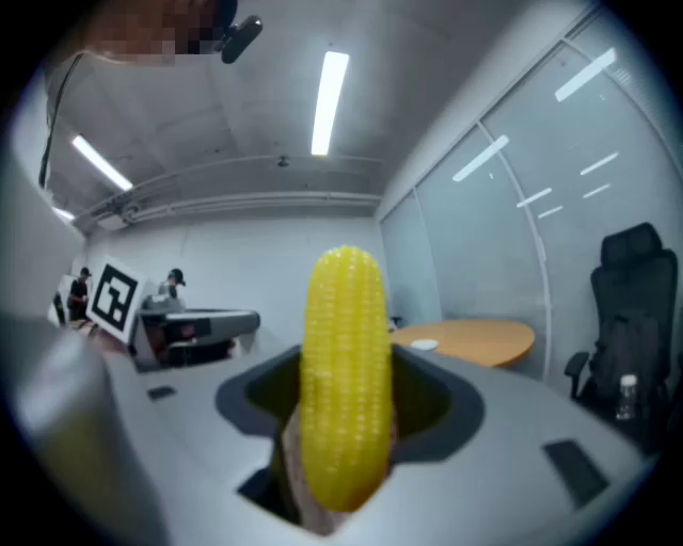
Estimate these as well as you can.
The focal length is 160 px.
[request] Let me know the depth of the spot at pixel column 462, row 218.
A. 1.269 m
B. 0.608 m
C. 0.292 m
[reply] A.
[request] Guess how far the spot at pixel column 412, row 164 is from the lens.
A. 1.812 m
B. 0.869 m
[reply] A.
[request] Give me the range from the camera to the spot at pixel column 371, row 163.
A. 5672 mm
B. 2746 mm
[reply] B.
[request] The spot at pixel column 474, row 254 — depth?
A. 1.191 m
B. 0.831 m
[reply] A.
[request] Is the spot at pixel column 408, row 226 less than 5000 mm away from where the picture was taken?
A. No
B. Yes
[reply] B.
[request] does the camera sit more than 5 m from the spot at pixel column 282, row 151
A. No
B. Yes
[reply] A.
